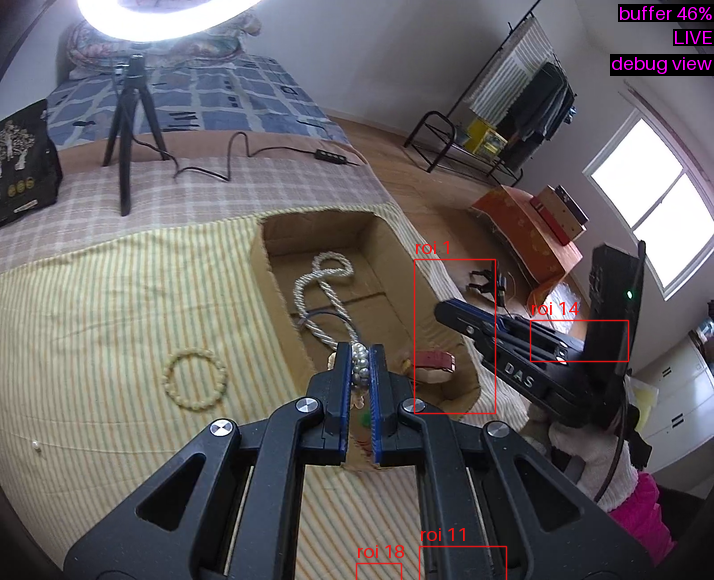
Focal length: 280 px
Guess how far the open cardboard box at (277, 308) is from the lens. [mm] about 229 millimeters
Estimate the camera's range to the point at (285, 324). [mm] about 220 millimeters
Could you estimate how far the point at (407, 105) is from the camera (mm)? about 1740 millimeters
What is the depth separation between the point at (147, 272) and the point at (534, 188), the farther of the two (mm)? about 2224 millimeters
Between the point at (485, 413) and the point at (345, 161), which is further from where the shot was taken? the point at (345, 161)
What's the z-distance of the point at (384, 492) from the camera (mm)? about 209 millimeters
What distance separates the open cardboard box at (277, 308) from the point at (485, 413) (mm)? about 304 millimeters
